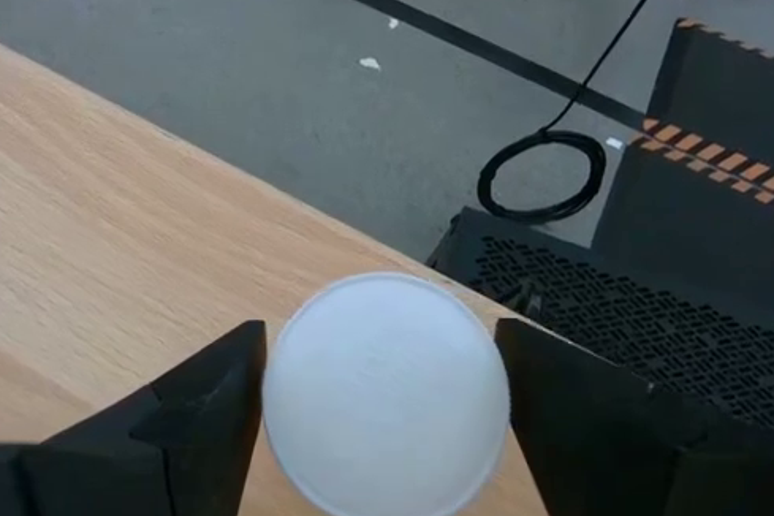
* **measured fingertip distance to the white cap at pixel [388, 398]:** 0.023 metres
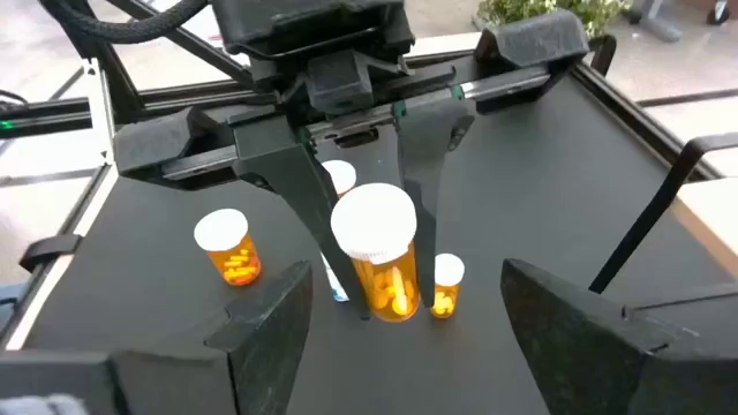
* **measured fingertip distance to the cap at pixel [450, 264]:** 0.194 metres
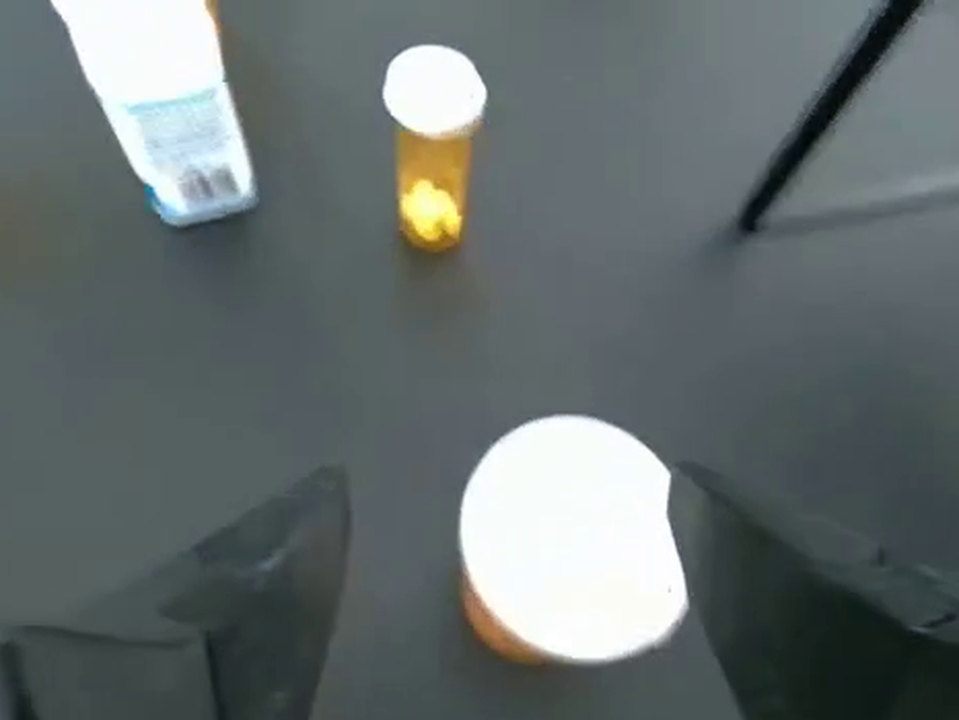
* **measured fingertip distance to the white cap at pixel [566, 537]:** 0.024 metres
